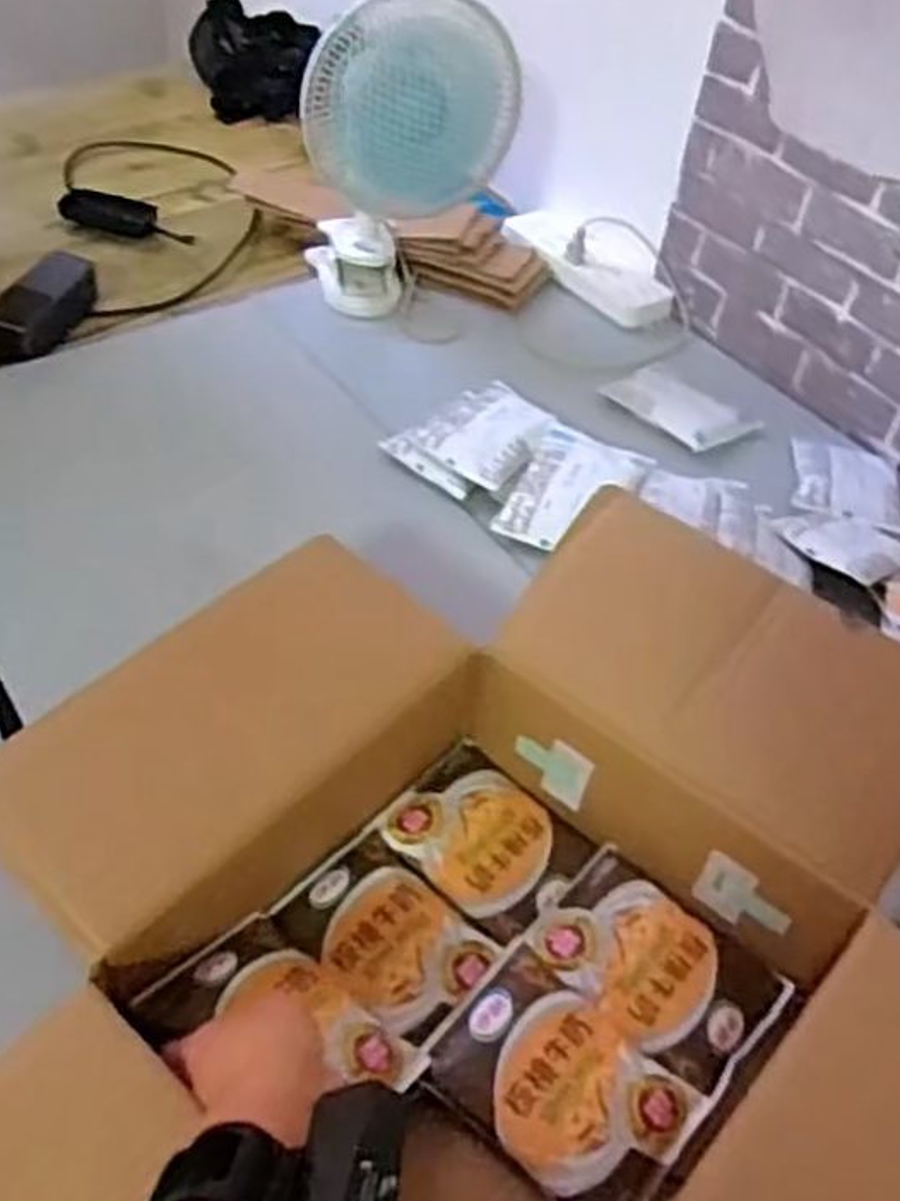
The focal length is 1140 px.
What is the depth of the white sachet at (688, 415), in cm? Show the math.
Edges: (599, 389), (758, 429)
Real span ≈ 16.1 cm
Span in the image = sqrt((758 - 599)^2 + (429 - 389)^2) = 164 px
Distance from the camera = focal length * real span / span in the image = 1140 * 16.1 / 164 = 111.9 cm
